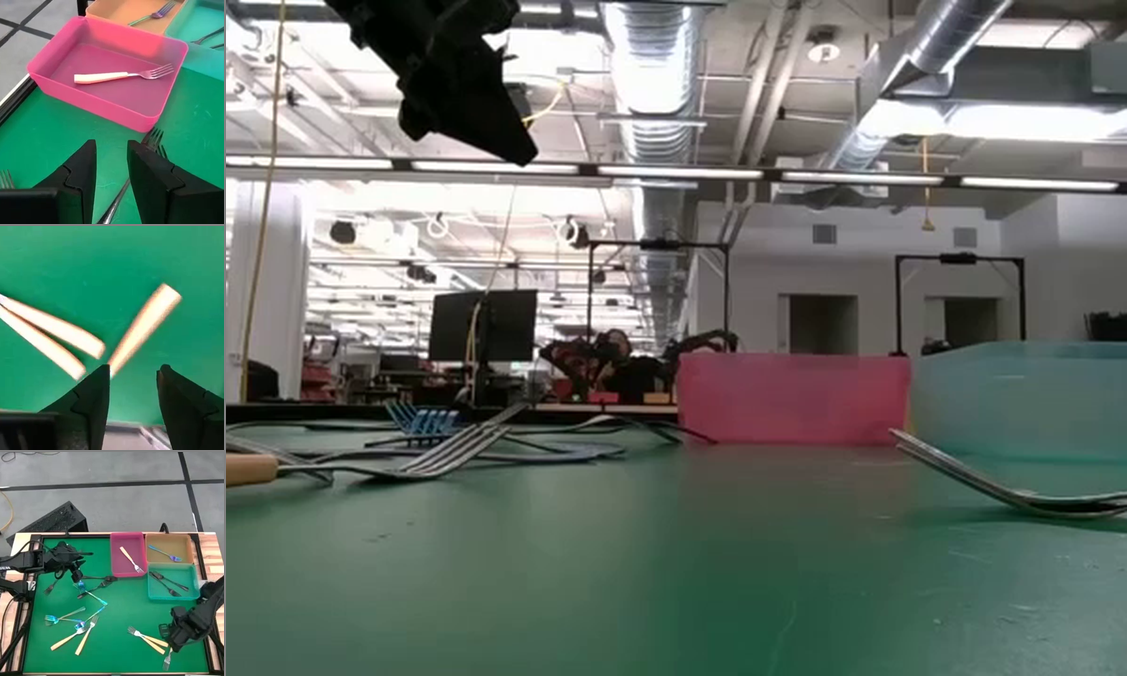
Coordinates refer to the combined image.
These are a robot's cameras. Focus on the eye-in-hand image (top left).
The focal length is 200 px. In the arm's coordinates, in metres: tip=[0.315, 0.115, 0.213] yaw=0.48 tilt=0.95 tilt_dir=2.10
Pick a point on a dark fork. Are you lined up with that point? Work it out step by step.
Dark fork: at (115, 205)
Where the gripper would land if lowered straight down: (111, 212)
Gap right in the picture: about 0.006 m
Gap up in the picture: about 0.008 m
Picture right, in the arm's axes = (cos(yaw), sin(yaw)) = (cos(0.48), sin(0.48)) = (0.887, 0.462)
Picture up, in the arm's axes = (-sin(yaw), cos(yaw)) = (-0.462, 0.887)
Move = gap right * picture right + gap up * picture up = 0.006 * (0.887, 0.462) + 0.008 * (-0.462, 0.887) = (0.002, 0.010) m
New position = tip + move = (0.315, 0.115) + (0.002, 0.010) = (0.317, 0.125) m
Length of the move = sqrt(0.002^2 + 0.010^2) = 0.010 m
Lined up (within 0.02 m)? 0.010 < 0.02, so yes
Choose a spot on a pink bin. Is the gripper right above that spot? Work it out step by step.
Pink bin: at (94, 61)
Where the gripper would land if lowered straight down: (111, 212)
Gap right in the picture: about -0.023 m
Gap up in the picture: about 0.309 m
Picture right, in the arm's axes = (cos(yaw), sin(yaw)) = (cos(0.48), sin(0.48)) = (0.887, 0.462)
Picture up, in the arm's axes = (-sin(yaw), cos(yaw)) = (-0.462, 0.887)
Move = gap right * picture right + gap up * picture up = -0.023 * (0.887, 0.462) + 0.309 * (-0.462, 0.887) = (-0.163, 0.263) m
New position = tip + move = (0.315, 0.115) + (-0.163, 0.263) = (0.152, 0.378) m
Length of the move = sqrt((-0.163)^2 + 0.263^2) = 0.309 m
Lined up (within 0.02 m)? 0.309 >= 0.02, so no
